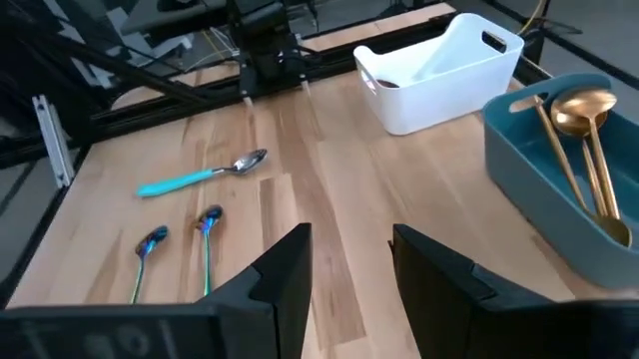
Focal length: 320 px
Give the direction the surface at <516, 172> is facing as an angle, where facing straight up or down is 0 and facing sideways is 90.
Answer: 81 deg
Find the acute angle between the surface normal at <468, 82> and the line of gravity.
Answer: 87 deg
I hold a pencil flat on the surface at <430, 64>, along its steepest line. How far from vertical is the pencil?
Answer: 17 deg
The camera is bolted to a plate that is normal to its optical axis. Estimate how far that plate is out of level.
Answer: 44 deg
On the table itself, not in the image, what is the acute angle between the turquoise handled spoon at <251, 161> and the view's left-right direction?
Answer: 13 deg
